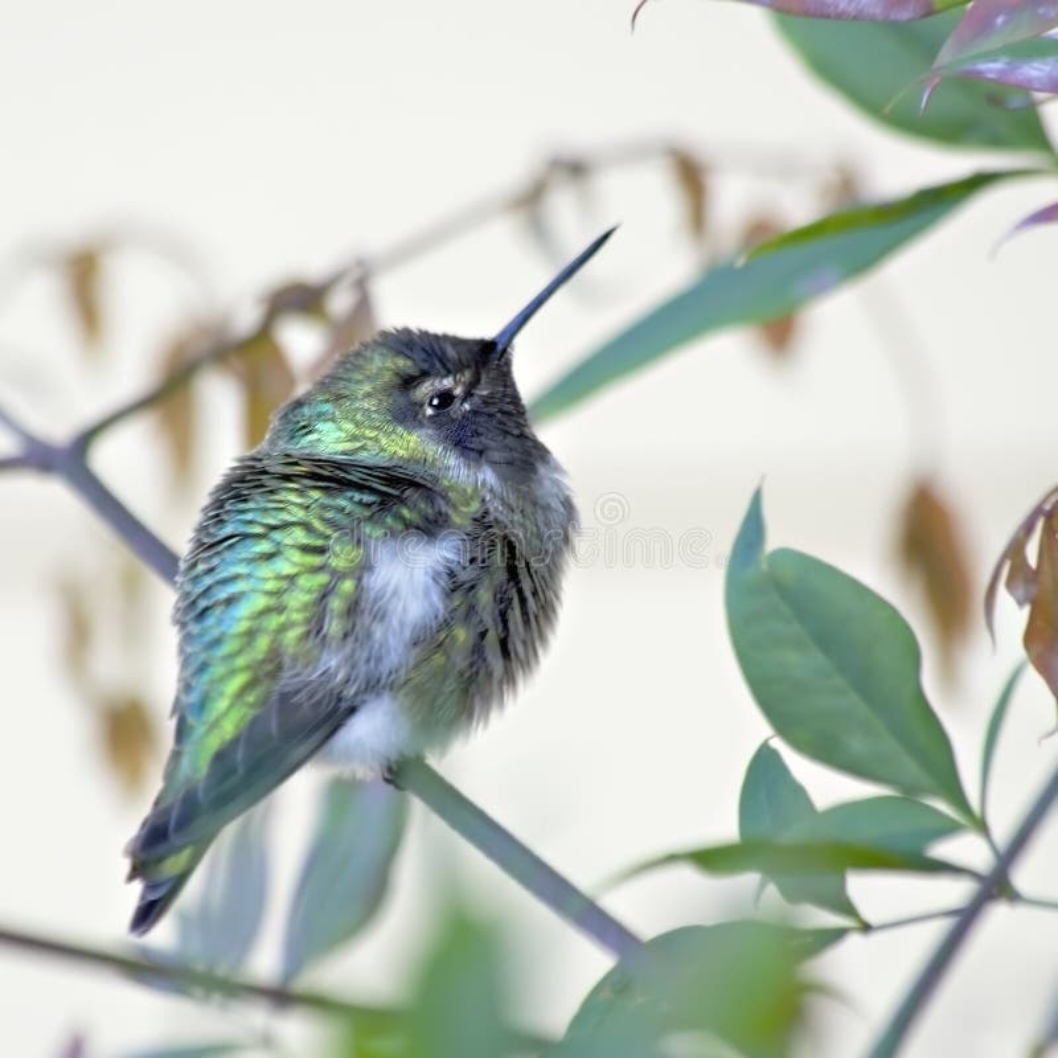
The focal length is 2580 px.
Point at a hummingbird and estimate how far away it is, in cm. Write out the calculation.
Location: (360, 583)
Opposite edges: (132, 933), (603, 234)
Size in the image = sqrt((603 - 132)**2 + (933 - 234)**2) = 843 px
True size ~ 9.6 cm
Distance from the camera = focal length * true size / size in the image = 2580 * 9.6 / 843 = 29.4 cm
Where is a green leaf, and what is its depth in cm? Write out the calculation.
Location: (765, 286)
Opposite edges: (530, 409), (1018, 171)
Size in the image = sqrt((1018 - 530)**2 + (409 - 171)**2) = 543 px
True size ~ 5.1 cm
Distance from the camera = focal length * true size / size in the image = 2580 * 5.1 / 543 = 24.2 cm
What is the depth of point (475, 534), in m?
0.307
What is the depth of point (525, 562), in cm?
31.2
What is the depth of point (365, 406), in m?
0.329
